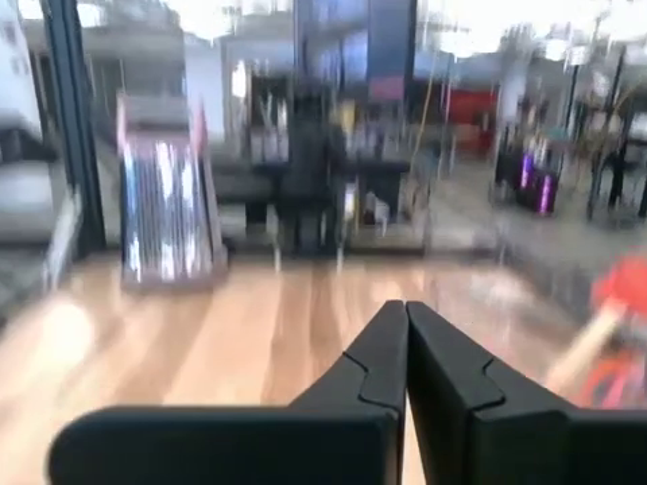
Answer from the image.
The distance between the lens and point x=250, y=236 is 83 cm.
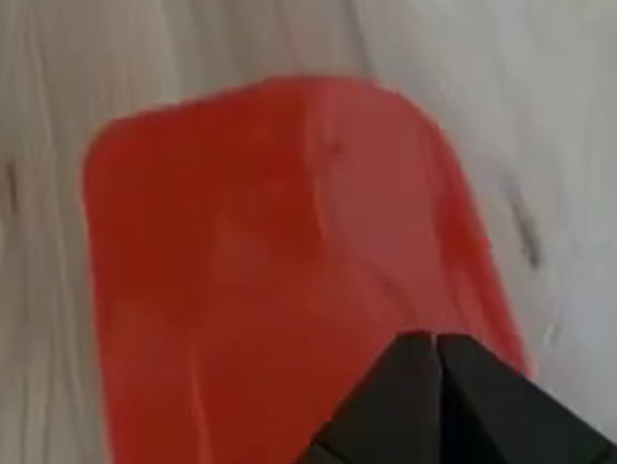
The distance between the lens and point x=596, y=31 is 14 cm.
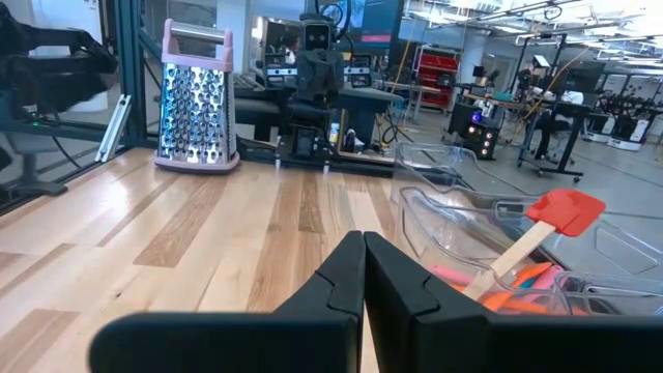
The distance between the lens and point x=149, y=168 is 62 cm.
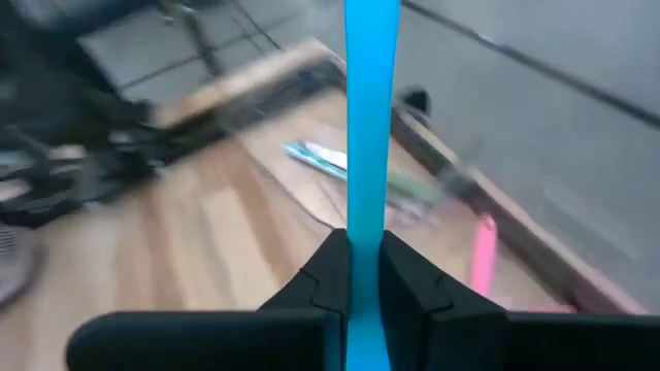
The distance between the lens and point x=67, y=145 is 43 cm.
